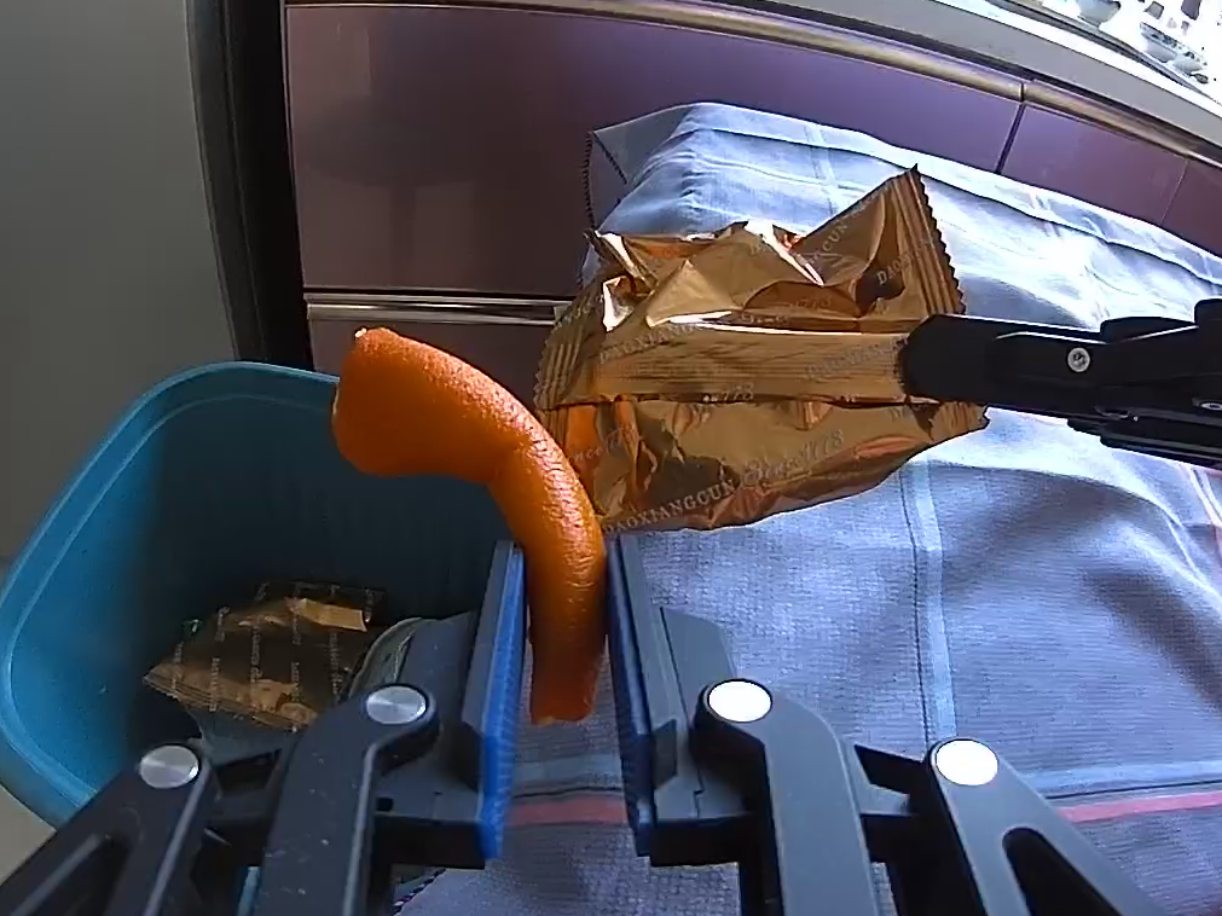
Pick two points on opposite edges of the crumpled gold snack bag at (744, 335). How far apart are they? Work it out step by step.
Physical size ≈ 6.8 cm
Edge pixels: (722, 227), (781, 511)
Apparent size = √((781 - 722)² + (511 - 227)²) = 290 px
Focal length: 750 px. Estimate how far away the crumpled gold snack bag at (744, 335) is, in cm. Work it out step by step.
Depth = focal length × physical size / apparent size = 750 × 6.8 / 290 = 17.6 cm
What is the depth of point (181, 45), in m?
0.451
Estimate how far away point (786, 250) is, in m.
0.171
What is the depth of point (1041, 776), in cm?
14.3
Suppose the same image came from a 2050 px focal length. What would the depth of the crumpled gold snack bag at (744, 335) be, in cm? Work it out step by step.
Depth = focal length × physical size / apparent size = 2050 × 6.8 / 290 = 48.1 cm
